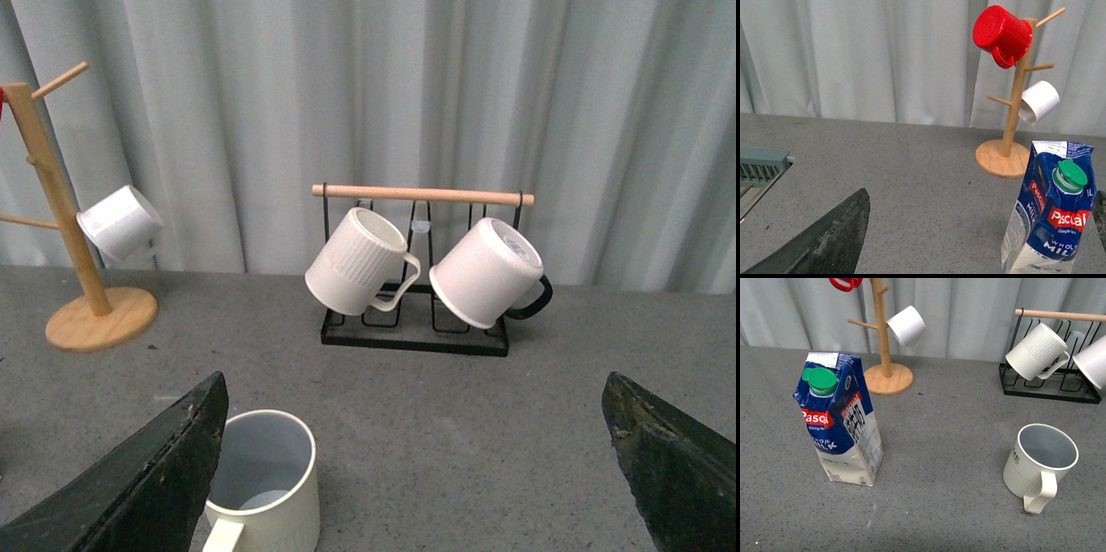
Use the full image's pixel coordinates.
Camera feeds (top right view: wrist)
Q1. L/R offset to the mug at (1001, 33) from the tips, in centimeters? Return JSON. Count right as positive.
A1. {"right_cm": 6.0}

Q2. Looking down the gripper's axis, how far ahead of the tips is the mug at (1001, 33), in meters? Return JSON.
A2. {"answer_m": 0.346}

